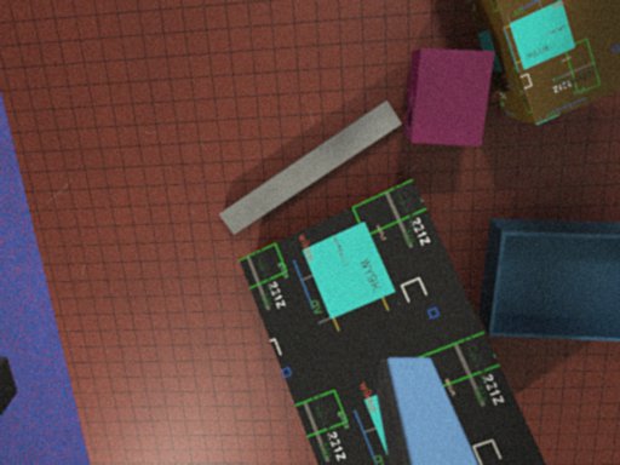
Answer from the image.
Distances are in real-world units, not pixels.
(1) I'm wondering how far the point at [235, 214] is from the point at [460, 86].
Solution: 20.3 centimeters.
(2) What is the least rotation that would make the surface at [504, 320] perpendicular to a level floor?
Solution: 2 degrees.
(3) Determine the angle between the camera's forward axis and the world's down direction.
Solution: 18 degrees.
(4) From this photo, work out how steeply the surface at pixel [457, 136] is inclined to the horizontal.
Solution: 0 degrees.
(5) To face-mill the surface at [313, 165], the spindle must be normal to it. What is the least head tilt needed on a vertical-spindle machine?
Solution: 0 degrees.
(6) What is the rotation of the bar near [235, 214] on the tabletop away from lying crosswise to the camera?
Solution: 35 degrees.
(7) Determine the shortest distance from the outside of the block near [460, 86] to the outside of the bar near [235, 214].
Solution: 0.4 centimeters.
